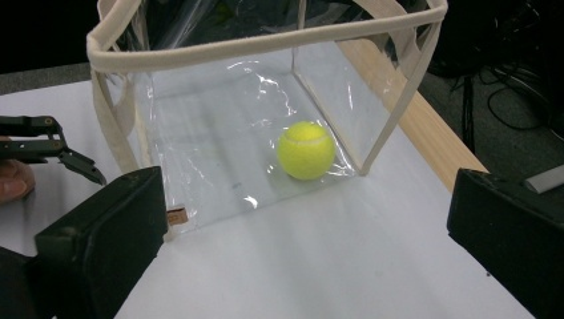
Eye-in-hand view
Locate the tennis ball first; is the bag at pixel (218, 69) on its left or right side in the image?

left

Is the width of the tennis ball under 10 centimeters? True or false?

true

Which way in the image, up or down, should the robot move the tennis ball to put it at the bag at pixel (218, 69)?

up

